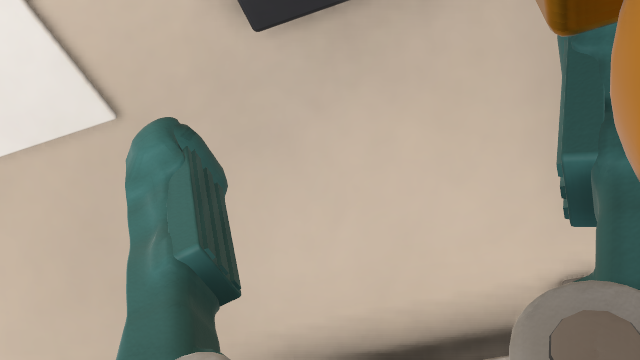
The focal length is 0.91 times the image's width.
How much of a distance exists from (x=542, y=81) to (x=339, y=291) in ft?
0.503

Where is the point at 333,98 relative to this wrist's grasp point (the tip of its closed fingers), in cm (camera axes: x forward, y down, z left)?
(10.0, -1.4, 0.5)

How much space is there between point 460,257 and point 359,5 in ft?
0.478

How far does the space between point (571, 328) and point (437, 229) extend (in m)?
0.213

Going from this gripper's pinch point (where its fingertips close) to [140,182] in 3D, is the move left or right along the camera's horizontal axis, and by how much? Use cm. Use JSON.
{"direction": "left", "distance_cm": 4.6}

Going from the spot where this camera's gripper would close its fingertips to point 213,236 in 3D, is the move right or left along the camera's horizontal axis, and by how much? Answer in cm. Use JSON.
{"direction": "left", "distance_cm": 3.0}

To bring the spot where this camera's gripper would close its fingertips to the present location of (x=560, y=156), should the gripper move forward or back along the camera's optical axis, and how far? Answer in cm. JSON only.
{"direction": "back", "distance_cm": 3.8}

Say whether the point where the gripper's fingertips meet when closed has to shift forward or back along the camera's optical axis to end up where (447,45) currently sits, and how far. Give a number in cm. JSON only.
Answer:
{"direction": "forward", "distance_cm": 8.3}

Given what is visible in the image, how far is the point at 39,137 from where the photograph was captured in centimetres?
23.5

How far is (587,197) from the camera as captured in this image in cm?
8.6

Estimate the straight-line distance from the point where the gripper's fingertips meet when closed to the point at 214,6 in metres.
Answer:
0.097

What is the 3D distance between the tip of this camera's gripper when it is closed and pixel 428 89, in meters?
0.102

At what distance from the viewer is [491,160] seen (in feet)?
0.796

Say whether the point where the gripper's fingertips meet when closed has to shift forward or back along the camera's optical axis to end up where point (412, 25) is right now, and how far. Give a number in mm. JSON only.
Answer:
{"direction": "forward", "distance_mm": 78}

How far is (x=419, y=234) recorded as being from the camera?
0.908ft

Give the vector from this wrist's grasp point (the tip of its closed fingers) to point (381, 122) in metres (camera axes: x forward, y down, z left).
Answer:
(0.108, -0.005, -0.013)

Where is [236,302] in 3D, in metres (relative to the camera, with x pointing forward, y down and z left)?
(0.320, 0.067, 0.046)

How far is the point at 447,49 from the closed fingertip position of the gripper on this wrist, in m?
0.095

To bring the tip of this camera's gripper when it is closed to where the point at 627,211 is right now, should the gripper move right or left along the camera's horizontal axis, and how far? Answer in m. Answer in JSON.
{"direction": "right", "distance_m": 0.028}

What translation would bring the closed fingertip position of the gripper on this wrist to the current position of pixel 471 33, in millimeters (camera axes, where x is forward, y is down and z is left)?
(80, -33, -41)
